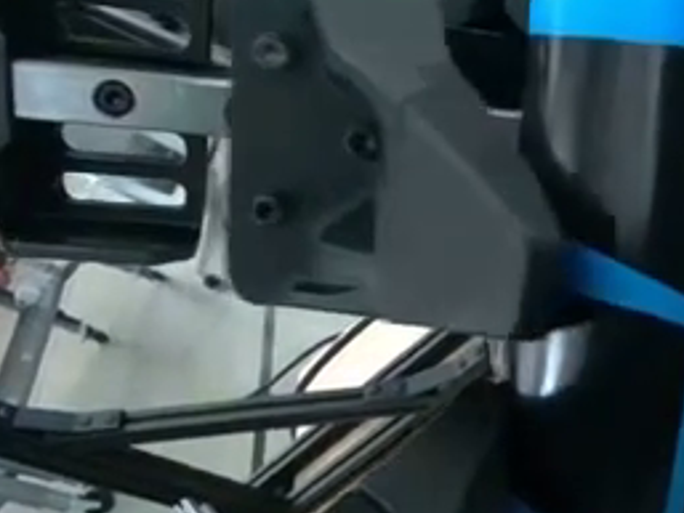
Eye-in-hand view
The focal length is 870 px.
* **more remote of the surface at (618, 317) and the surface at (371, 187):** surface at (371, 187)
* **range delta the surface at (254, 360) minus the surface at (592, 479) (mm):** 3084
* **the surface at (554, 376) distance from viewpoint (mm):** 93
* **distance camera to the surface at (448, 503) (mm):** 72
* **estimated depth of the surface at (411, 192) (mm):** 103
